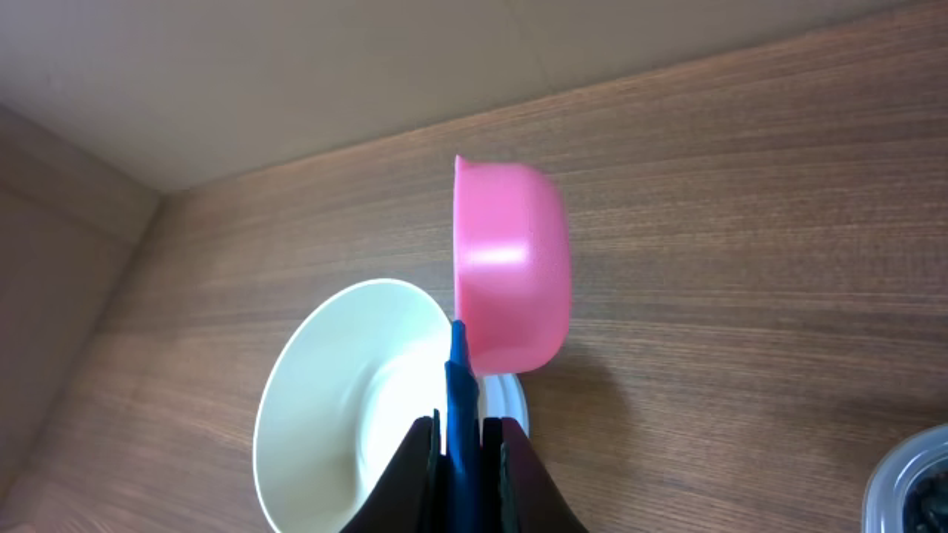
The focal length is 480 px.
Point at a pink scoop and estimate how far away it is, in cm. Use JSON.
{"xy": [511, 239], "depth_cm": 13.0}
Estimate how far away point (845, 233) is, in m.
0.284
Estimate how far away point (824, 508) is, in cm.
23.7
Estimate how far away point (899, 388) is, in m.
0.241
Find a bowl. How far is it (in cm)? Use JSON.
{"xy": [357, 376], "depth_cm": 37.2}
